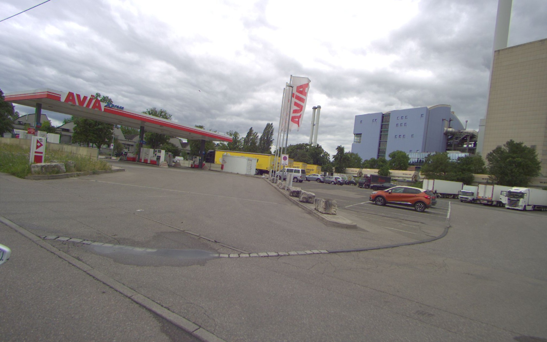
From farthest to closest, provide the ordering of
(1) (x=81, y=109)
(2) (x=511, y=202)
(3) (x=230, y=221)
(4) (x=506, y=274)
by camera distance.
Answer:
1. (2) (x=511, y=202)
2. (1) (x=81, y=109)
3. (3) (x=230, y=221)
4. (4) (x=506, y=274)

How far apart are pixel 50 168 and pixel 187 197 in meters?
5.85

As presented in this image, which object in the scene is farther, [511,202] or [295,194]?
[511,202]

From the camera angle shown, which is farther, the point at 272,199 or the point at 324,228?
the point at 272,199

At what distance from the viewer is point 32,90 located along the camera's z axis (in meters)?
24.7

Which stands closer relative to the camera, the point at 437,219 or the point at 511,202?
the point at 437,219

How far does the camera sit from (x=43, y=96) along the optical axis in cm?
2361

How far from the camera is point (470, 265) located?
5944 millimetres

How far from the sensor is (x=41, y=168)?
1132 cm

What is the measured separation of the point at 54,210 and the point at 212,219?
12.0ft

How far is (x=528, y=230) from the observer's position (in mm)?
15588

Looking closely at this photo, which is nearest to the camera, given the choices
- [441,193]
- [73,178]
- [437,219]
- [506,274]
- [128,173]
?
[506,274]

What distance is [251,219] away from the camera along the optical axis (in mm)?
8252

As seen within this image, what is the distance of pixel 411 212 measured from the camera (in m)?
18.3

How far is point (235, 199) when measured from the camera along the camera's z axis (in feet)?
42.7

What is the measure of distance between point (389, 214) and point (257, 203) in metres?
8.05

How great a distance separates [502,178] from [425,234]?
7838 cm

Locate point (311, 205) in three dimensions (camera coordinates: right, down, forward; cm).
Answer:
(175, 122, 1333)

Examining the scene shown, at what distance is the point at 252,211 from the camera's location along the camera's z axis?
9.83 metres

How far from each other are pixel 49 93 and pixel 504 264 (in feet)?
100

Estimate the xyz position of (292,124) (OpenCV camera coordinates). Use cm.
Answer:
(163, -488, 2618)

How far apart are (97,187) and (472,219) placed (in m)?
21.1

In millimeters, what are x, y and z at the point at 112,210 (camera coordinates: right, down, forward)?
(-4243, 792, 7346)
